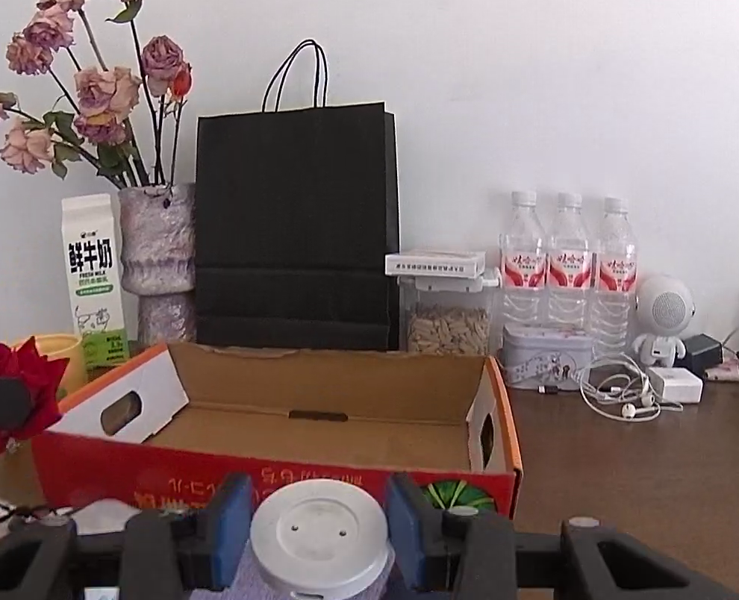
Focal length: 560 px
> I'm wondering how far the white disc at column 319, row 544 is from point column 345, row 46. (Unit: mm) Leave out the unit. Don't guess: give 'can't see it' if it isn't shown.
731
